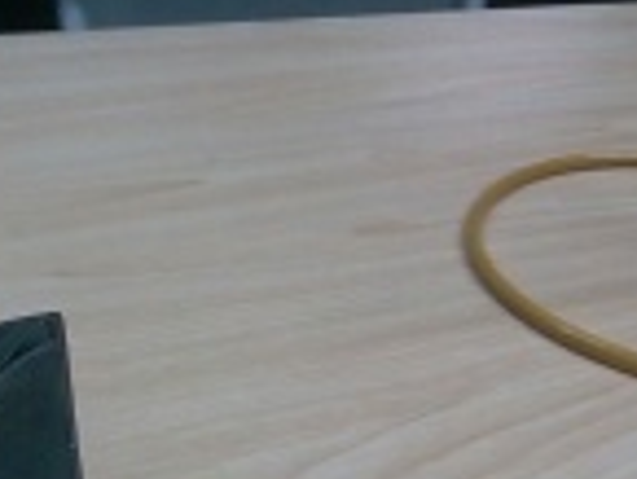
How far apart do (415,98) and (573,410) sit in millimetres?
233

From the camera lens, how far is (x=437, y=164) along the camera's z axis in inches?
14.29

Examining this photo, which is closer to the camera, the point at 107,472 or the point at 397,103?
the point at 107,472

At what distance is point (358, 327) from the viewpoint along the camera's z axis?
258 mm

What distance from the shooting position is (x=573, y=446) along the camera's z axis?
0.696ft

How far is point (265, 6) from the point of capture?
184.3 cm

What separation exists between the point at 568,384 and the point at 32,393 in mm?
177

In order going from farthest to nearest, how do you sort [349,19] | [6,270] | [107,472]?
1. [349,19]
2. [6,270]
3. [107,472]

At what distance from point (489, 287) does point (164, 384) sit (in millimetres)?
98

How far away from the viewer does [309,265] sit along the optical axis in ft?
0.951

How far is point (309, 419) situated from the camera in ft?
0.729

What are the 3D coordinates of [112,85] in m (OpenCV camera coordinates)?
(-0.087, -0.065, 0.434)

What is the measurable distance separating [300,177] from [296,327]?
102 millimetres

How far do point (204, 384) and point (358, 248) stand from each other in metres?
0.084

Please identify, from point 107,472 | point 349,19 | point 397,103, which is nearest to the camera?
point 107,472

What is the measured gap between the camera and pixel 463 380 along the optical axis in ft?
0.776

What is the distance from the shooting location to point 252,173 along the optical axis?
350mm

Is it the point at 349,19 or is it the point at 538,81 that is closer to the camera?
the point at 538,81

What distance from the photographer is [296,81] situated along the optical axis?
0.447 metres

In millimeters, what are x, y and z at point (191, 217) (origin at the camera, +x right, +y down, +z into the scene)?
(-40, -6, 318)

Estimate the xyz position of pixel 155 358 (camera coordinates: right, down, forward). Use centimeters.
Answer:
(-4.0, 3.0, 24.5)

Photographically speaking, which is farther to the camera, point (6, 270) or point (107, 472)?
point (6, 270)

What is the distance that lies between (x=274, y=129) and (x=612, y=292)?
165mm
